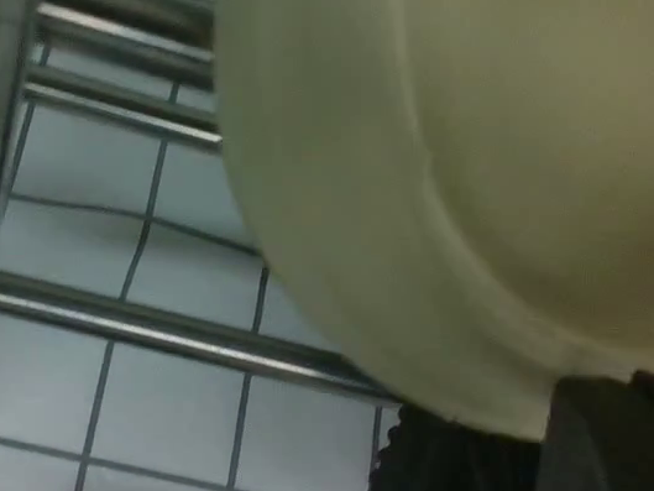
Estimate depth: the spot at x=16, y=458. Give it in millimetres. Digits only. 341
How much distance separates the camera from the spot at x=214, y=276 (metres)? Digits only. 0.383
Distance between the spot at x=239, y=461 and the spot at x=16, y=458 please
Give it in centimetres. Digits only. 7.2
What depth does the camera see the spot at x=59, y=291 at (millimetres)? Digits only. 352
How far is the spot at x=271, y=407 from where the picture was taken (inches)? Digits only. 14.9
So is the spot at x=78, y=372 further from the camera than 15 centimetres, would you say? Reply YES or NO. YES
